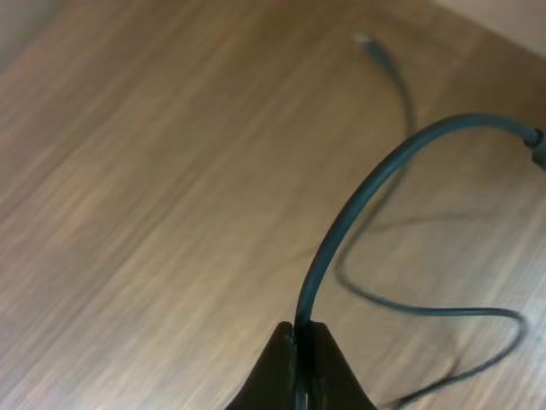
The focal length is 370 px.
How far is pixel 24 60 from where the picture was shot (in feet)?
1.337

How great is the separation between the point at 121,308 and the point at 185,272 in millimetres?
63

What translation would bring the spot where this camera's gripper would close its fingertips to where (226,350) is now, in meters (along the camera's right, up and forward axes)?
(-0.044, -0.082, 0.206)

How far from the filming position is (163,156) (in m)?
0.353

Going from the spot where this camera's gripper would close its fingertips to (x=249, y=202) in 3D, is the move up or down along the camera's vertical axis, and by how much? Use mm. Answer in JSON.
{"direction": "up", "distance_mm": 37}

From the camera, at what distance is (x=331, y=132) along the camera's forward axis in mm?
330

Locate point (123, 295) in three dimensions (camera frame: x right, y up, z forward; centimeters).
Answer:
(-12.7, -7.8, 32.7)

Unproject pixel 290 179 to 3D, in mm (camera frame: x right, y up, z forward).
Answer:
(16, 23, 326)

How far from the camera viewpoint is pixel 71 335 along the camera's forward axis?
12.84 inches

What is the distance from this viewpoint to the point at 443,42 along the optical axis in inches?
13.08

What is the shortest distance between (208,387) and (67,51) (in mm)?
361

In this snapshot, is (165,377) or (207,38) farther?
(207,38)

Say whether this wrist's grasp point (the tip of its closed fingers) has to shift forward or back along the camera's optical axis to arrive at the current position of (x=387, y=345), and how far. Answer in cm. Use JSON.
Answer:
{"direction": "forward", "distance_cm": 18.6}

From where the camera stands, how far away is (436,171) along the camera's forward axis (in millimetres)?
305

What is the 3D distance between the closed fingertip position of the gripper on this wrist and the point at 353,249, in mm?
216

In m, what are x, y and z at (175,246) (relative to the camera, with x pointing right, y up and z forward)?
(-0.084, -0.036, 0.329)

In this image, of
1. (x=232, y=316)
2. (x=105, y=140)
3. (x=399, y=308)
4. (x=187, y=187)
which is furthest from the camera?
(x=105, y=140)

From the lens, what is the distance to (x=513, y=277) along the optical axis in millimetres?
275

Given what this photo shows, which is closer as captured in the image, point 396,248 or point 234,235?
point 396,248

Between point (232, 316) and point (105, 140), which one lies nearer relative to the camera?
point (232, 316)

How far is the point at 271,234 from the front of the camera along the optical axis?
0.318 metres

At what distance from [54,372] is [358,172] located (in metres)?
0.307

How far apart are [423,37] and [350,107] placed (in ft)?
0.330

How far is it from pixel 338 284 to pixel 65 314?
236mm

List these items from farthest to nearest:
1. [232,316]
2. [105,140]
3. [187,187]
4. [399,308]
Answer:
[105,140] > [187,187] > [232,316] > [399,308]

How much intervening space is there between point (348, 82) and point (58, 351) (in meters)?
0.346

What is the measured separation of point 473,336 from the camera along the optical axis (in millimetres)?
271
